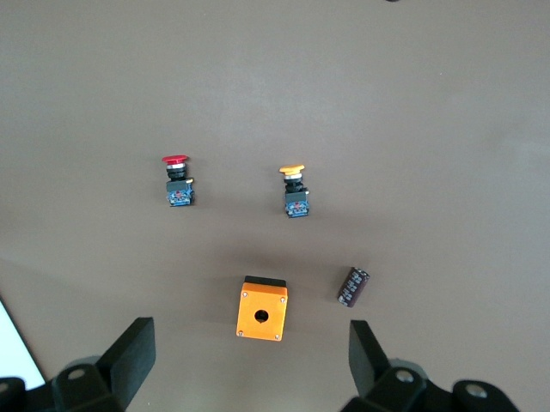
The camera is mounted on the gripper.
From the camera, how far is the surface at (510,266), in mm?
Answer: 565 millimetres or so.
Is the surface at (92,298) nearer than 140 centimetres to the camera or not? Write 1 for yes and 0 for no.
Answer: 1
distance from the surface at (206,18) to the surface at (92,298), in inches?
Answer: It's about 19.7 inches.
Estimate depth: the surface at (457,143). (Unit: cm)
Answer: The surface at (457,143) sits about 52.9 centimetres away.
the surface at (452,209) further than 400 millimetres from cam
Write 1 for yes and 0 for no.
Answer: 1
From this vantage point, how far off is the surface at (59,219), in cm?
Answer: 55.1 centimetres.
